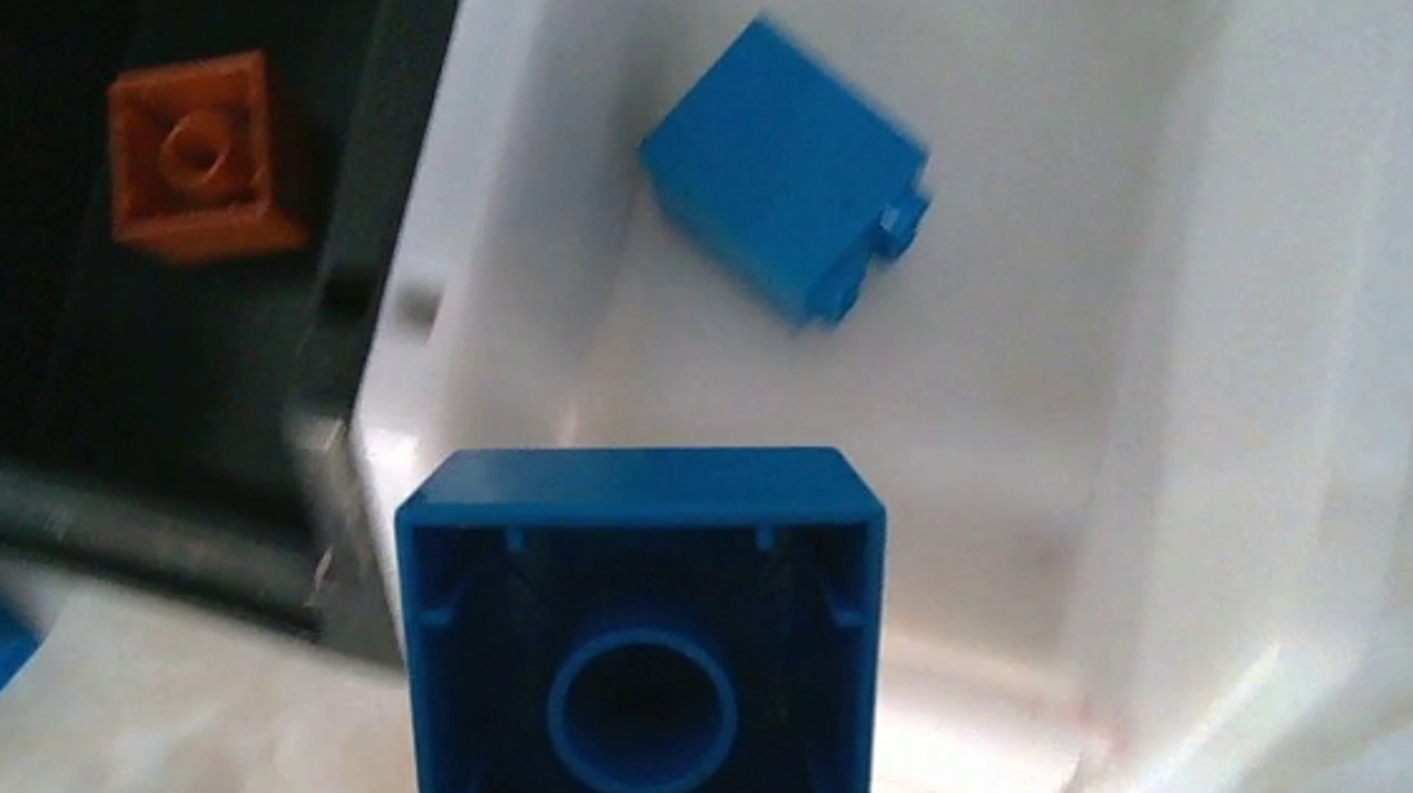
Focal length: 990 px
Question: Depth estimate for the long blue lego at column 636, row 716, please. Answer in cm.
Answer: roughly 8.2 cm

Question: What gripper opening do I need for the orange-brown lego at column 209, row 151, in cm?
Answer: roughly 3.4 cm

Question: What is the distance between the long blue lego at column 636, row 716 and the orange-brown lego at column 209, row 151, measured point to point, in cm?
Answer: roughly 16.8 cm

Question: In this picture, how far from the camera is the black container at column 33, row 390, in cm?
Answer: roughly 21.4 cm

